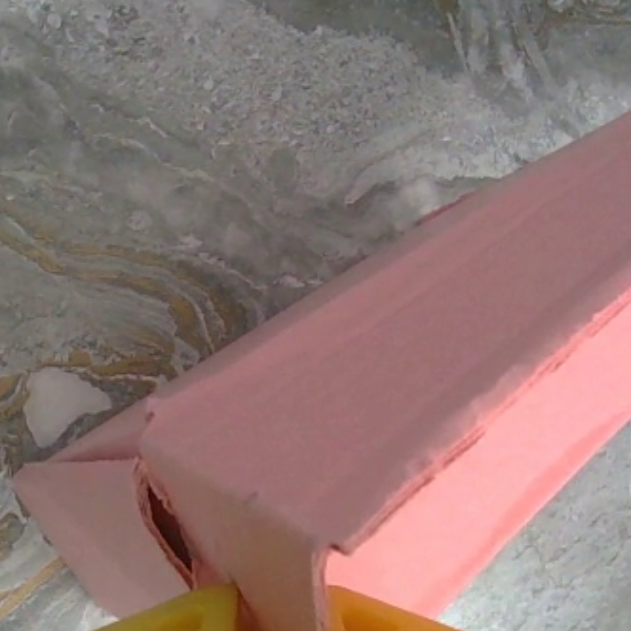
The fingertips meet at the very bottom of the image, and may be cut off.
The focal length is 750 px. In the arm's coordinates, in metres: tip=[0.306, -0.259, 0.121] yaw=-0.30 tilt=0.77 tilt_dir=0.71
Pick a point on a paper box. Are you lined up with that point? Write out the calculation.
Paper box: pixel (441, 388)
Spot straight below the gripper: (144, 582)
Offset right in the picture ≈ 0.005 m
Offset up in the picture ≈ 0.028 m
Picture right, in the arm's axes = (cos(yaw), sin(yaw)) = (cos(-0.30), sin(-0.30)) = (0.955, -0.296)
Picture up, in the arm's axes = (-sin(yaw), cos(yaw)) = (0.296, 0.955)
Move = offset right · picture right + offset up · picture up = 0.005 · (0.955, -0.296) + 0.028 · (0.296, 0.955) = (0.013, 0.025) m
New position = tip + move = (0.306, -0.259) + (0.013, 0.025) = (0.319, -0.234) m
Distance to move = √(0.013² + 0.025²) = 0.028 m
Lined up (within 0.02 m)? 0.028 ≥ 0.02, so no
